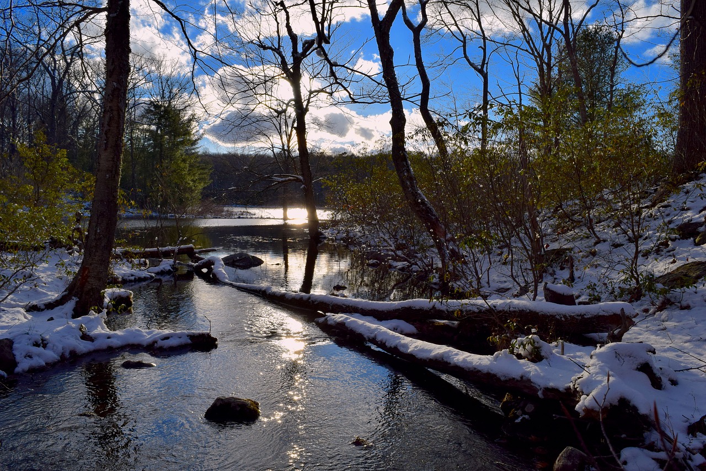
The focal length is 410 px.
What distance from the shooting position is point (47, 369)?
5.59 metres

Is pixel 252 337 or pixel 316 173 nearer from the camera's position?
pixel 252 337

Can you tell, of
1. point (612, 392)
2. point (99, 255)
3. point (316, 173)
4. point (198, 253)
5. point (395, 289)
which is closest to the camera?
point (612, 392)

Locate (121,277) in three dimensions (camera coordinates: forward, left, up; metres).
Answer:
(11.55, 6.59, -1.18)

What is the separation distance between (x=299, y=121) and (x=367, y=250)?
312 inches

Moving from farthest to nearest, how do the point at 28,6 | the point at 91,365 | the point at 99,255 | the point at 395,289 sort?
the point at 395,289 > the point at 99,255 > the point at 91,365 > the point at 28,6

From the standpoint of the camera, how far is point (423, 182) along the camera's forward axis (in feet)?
47.4

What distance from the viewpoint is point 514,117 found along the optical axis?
632 cm

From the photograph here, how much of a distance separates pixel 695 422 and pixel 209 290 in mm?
10192

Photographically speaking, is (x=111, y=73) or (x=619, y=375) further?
(x=111, y=73)

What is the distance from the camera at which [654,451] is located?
3369 millimetres

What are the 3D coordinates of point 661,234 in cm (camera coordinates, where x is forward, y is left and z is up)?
(760, -577, 3)

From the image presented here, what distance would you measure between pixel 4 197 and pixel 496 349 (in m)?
8.71

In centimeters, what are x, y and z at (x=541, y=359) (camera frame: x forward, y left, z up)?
(448, -207, -136)

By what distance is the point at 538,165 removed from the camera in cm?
672

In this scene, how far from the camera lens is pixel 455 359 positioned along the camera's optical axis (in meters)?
5.12

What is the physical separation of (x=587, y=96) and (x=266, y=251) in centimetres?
1787

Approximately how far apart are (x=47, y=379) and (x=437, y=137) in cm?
816

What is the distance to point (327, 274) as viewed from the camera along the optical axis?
13.2 m

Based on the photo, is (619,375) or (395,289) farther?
(395,289)

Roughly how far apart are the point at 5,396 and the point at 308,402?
11.6 ft

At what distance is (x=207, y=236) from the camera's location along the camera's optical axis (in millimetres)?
25359

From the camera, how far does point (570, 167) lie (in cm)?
711
